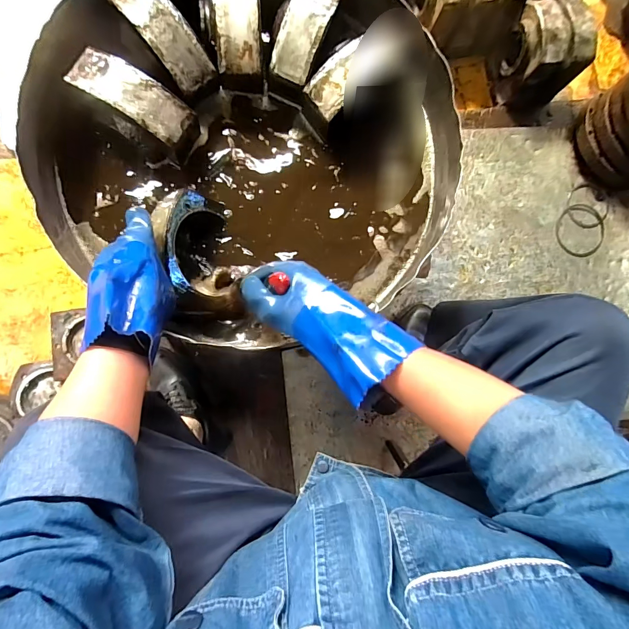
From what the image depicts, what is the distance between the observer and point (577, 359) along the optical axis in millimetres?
393

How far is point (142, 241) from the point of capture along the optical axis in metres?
0.407

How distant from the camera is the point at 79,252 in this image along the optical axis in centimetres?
51.3

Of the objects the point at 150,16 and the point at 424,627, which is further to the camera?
the point at 150,16

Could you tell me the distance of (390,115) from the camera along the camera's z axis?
0.577 meters

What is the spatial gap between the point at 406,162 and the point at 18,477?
0.621 m

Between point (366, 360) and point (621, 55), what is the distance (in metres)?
1.379

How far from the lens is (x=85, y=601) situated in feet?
0.731

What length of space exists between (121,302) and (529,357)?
0.442 m

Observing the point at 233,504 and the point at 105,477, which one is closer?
the point at 105,477

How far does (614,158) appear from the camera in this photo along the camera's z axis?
0.935 m

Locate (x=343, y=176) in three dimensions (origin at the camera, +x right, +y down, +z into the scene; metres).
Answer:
(0.045, -0.221, 0.586)

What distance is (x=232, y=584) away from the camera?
270 millimetres

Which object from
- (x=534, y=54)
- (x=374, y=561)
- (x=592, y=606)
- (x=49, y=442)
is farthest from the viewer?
(x=534, y=54)

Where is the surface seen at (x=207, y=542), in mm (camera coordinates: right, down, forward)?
(-113, 240, 371)

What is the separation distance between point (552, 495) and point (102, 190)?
24.97 inches

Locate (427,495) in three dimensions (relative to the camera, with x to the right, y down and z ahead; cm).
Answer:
(12.0, 19.2, 38.1)

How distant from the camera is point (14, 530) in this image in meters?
0.241

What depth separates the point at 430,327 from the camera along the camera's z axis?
2.297ft

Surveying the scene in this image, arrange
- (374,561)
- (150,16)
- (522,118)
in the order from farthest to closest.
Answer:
(522,118) → (150,16) → (374,561)

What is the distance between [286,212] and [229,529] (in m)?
0.436

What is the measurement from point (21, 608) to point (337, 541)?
0.645ft

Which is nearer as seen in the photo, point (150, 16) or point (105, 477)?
point (105, 477)
